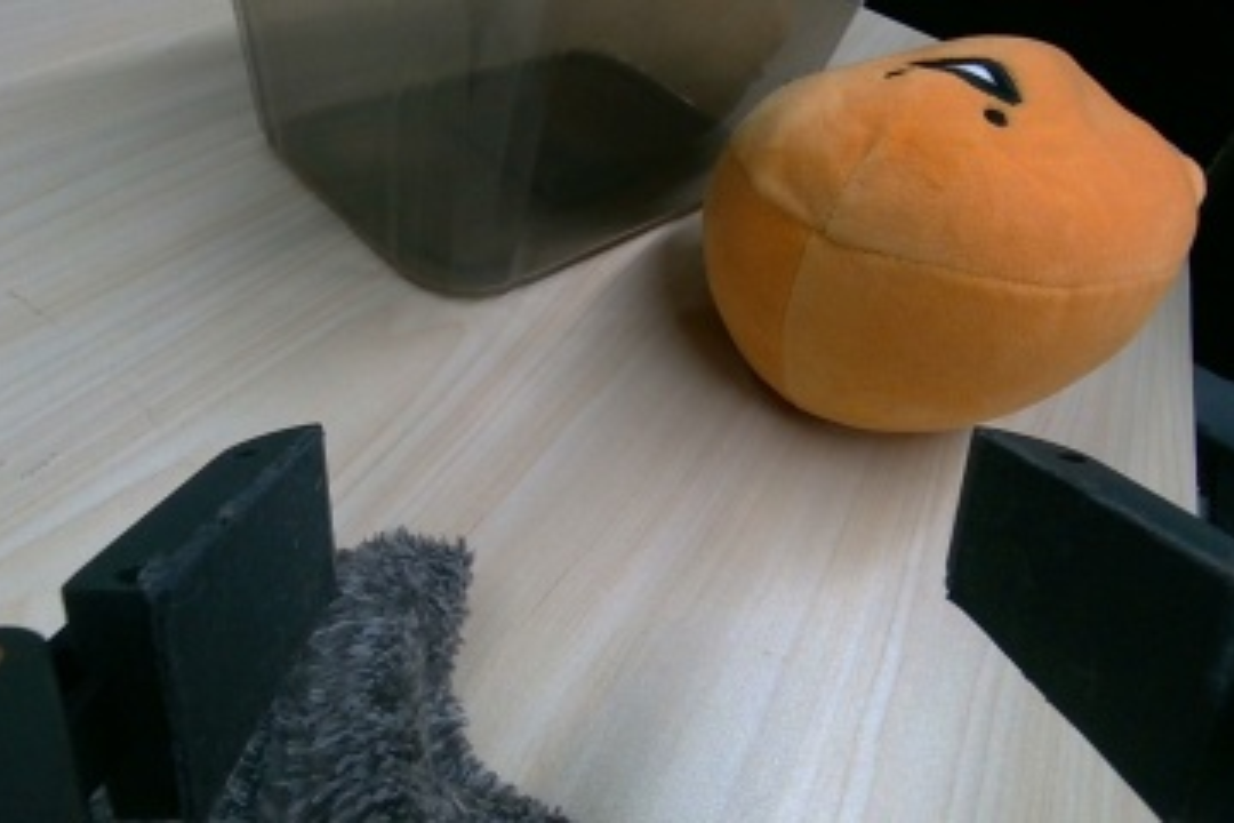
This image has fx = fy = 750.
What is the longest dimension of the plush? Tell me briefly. 13.3 centimetres, roughly.
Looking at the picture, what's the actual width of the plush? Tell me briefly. My estimate is 9.4 centimetres.
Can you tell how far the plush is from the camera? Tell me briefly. That's 16.6 centimetres.
